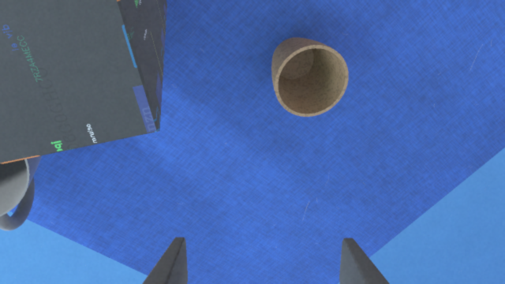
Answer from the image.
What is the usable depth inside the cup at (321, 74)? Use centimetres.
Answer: 5
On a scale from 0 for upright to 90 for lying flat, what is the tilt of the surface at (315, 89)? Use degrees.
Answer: 11
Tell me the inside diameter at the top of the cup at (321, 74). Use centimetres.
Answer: 5
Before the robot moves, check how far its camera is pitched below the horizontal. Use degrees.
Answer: 59
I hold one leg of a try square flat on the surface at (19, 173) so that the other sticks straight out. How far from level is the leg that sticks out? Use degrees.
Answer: 4
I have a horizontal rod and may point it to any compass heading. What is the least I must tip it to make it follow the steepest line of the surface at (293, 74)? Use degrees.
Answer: 2
